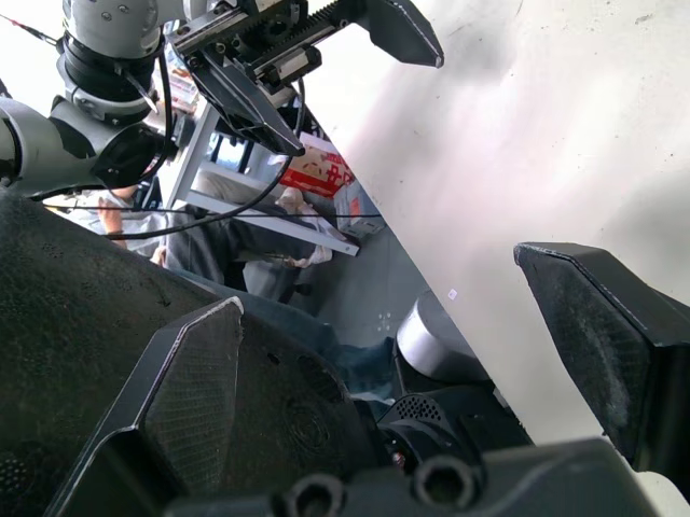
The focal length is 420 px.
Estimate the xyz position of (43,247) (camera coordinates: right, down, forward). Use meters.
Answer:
(-0.156, -0.004, 0.215)

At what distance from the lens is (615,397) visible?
0.07 meters

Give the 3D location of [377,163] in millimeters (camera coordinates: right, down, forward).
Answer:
(23, -67, 310)

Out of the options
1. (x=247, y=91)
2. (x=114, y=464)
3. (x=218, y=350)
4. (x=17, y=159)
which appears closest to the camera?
(x=114, y=464)

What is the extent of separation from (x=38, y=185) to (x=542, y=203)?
0.34 metres

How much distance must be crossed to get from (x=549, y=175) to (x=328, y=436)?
0.20m

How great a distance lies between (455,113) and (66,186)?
0.30m

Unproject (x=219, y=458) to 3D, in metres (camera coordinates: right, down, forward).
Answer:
(-0.025, 0.040, 0.082)

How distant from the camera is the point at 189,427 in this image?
74 mm

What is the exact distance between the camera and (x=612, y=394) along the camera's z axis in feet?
0.23

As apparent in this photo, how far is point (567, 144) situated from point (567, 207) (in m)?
0.03

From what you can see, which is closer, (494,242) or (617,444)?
(617,444)

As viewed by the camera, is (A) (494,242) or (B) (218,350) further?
(A) (494,242)

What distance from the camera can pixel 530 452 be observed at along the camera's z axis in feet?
0.16

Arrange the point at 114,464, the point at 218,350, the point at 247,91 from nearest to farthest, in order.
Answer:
1. the point at 114,464
2. the point at 218,350
3. the point at 247,91

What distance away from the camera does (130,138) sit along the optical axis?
0.33m

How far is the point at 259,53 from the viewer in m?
0.20

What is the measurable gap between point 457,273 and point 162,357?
0.17 metres

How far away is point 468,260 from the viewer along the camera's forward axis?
0.695 ft

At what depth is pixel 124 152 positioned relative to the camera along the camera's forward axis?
1.103 feet

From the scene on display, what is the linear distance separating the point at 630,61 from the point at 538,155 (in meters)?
0.05

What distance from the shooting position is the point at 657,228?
14.7cm

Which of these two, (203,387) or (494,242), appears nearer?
(203,387)
